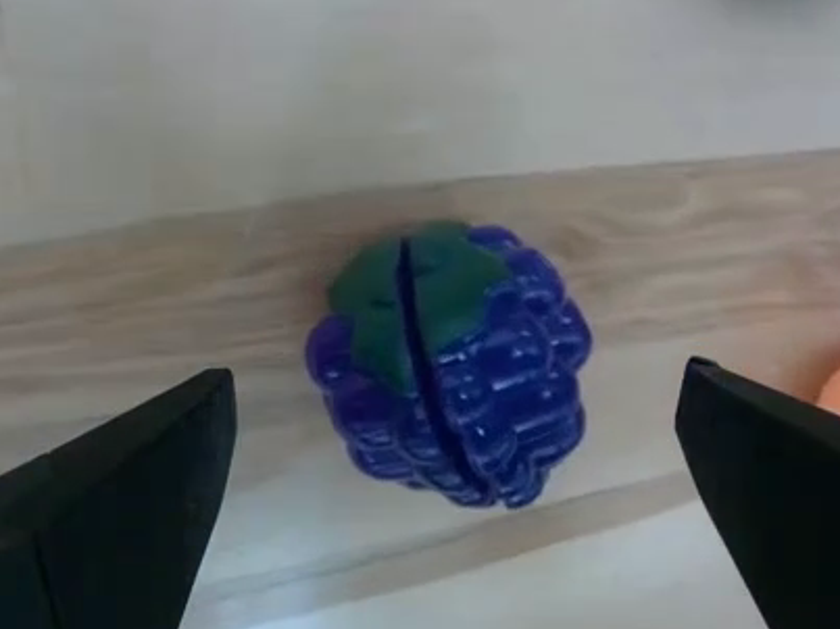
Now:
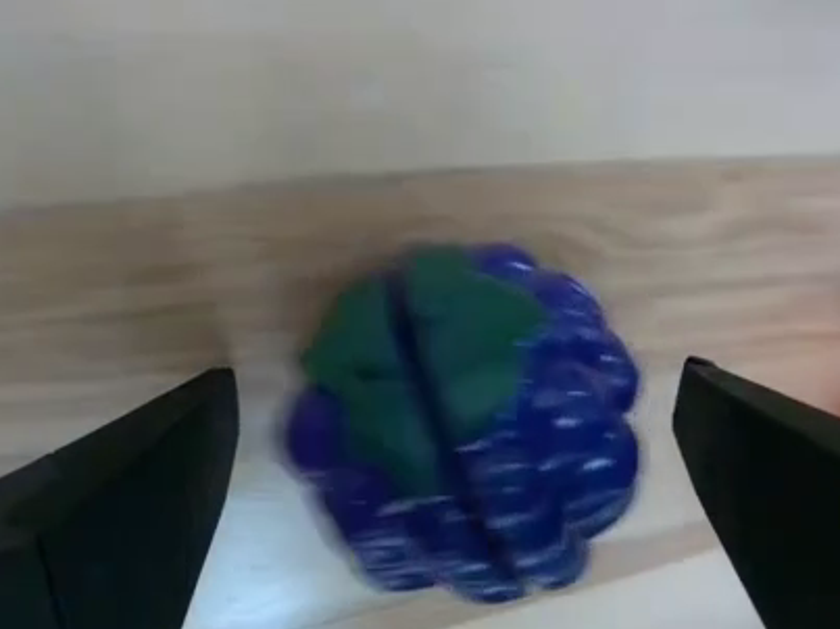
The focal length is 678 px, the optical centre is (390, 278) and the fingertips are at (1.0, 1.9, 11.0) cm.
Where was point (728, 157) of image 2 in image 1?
[694, 159]
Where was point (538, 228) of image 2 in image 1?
[549, 222]
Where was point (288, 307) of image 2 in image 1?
[314, 295]
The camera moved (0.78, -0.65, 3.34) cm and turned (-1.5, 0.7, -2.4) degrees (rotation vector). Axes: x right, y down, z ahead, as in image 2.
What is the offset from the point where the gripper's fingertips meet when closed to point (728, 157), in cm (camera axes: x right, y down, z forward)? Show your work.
Match in image 1: (694, 159)
Lens distortion: small
Without the rotation = (694, 159) rotated by (1.5, -0.7, 2.4) degrees = (691, 154)
Parallax in x = 691 - 728 = -37 px
Pixels from centre = 691 - 390 = 301 px
Depth = (focal length * move right - pixels from centre * move ahead) / parallax = (678 * 0.78 - 301 * 3.34) / (-37) = (528.84 - 1005.34) / (-37) = -476.5 / (-37) = 12.9 cm
Right of the camera = (x - centre x) * depth / focal length = (728 - 390) * 12.9 / 678 = 6.4 cm
Down from the camera = (y - centre y) * depth / focal length = (157 - 278) * 12.9 / 678 = -2.3 cm
From the fingertips = (right, down, depth) - fingertips = (6.4, -2.3, 12.9) - (1.0, 1.9, 11.0) = (5.4, -4.2, 1.9) cm
Between the fingers? no
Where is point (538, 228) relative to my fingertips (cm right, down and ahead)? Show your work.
Match in image 1: (549, 222)
Lens distortion: small
Without the rotation = (549, 222) rotated by (1.5, -0.7, 2.4) degrees = (543, 211)
Parallax in y = 211 - 228 = -17 px
Pixels from centre = 211 - 278 = -67 px
Depth = (focal length * move down - pixels from centre * move ahead) / parallax = (678 * (-0.65) - (-67) * 3.34) / (-17) = (-440.7 - (-223.78)) / (-17) = -216.92 / (-17) = 12.8 cm
Right of the camera = (x - centre x) * depth / focal length = (538 - 390) * 12.8 / 678 = 2.8 cm
Down from the camera = (y - centre y) * depth / focal length = (228 - 278) * 12.8 / 678 = -0.9 cm
From the fingertips = (right, down, depth) - fingertips = (2.8, -0.9, 12.8) - (1.0, 1.9, 11.0) = (1.8, -2.8, 1.8) cm
Between the fingers? no
